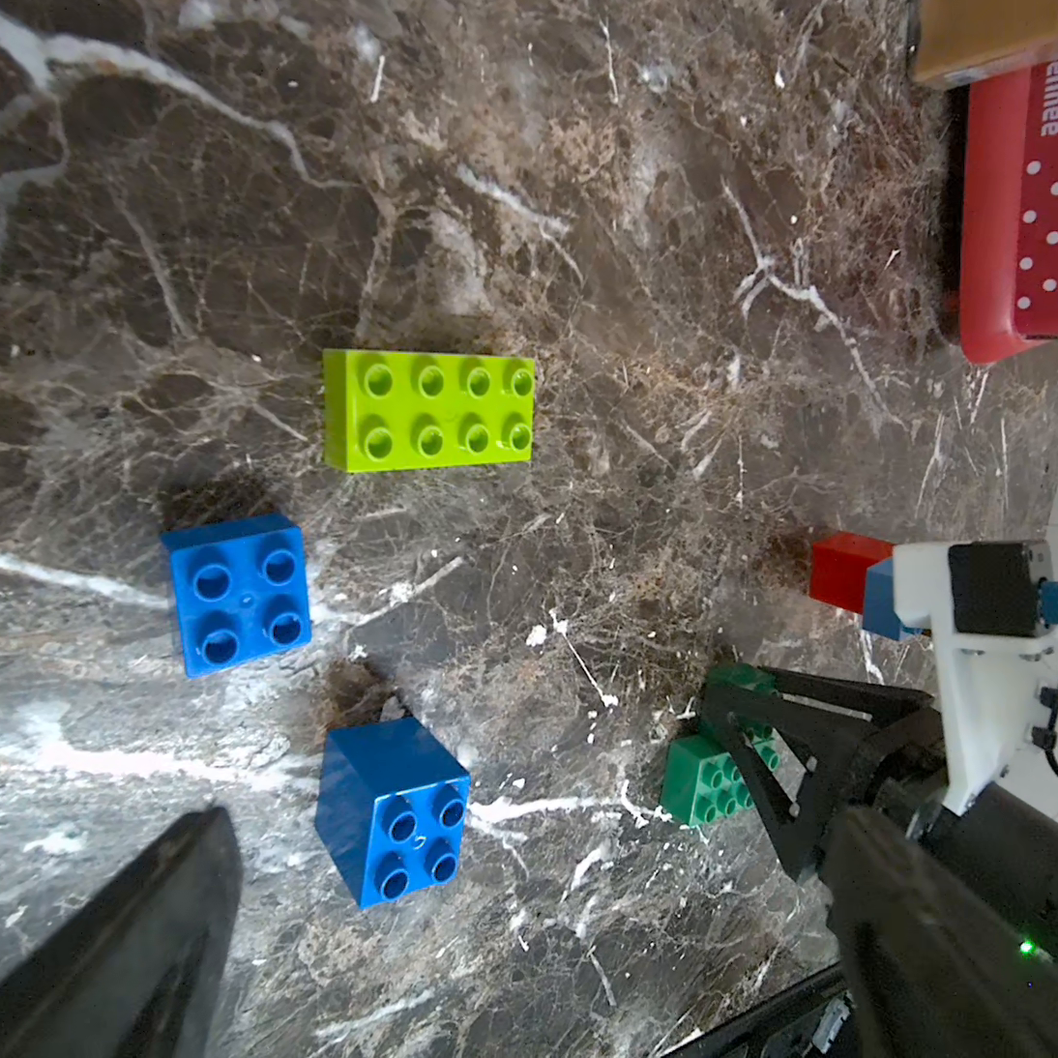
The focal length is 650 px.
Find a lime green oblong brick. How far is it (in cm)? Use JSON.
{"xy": [422, 411], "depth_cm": 18.9}
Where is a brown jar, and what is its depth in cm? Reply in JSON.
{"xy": [1053, 0], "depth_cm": 30.1}
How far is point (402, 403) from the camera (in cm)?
18.5
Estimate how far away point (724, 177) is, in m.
0.281
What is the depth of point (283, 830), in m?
0.205
